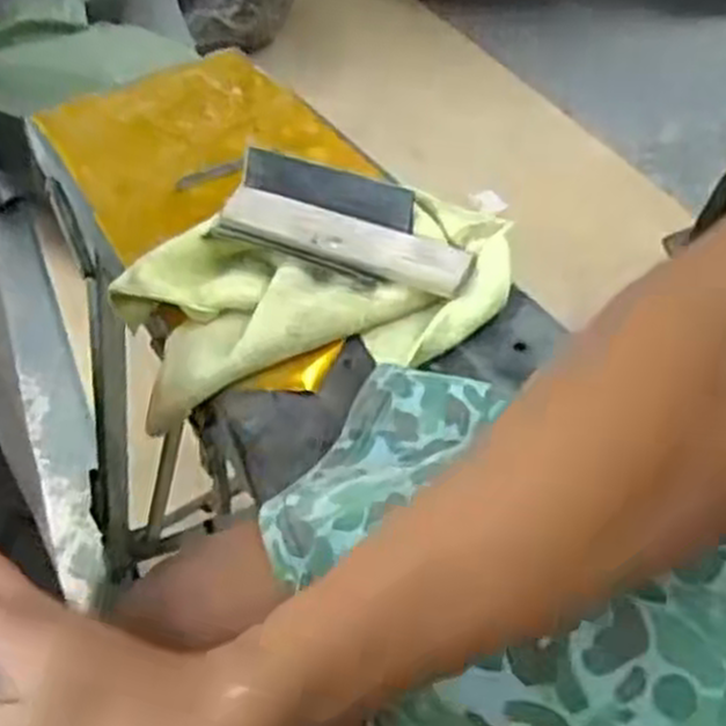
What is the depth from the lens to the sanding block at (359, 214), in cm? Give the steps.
Edges: (231, 194), (474, 259)
Physical size parallel to the image plane ≈ 19.3 cm
Apparent size = √((474 − 231)² + (259 − 194)²) = 252 px
Focal length ≈ 920 px
Depth = focal length × physical size / apparent size = 920 × 19.3 / 252 = 70.5 cm
